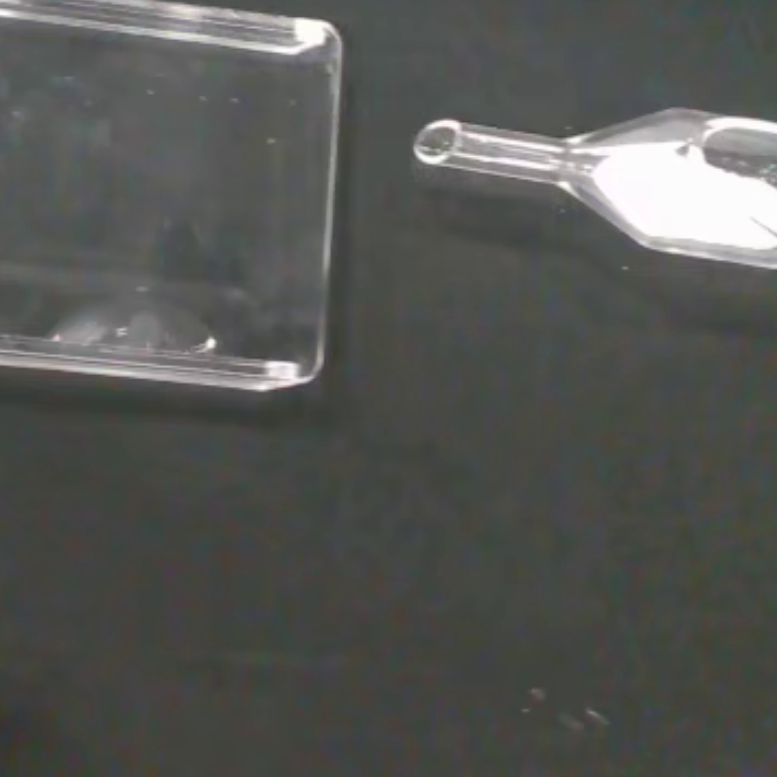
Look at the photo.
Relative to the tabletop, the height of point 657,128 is 2.0cm.
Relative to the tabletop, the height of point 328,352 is 0.0cm.
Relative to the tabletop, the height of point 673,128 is 2.3cm.
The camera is 29.7cm above the tabletop.
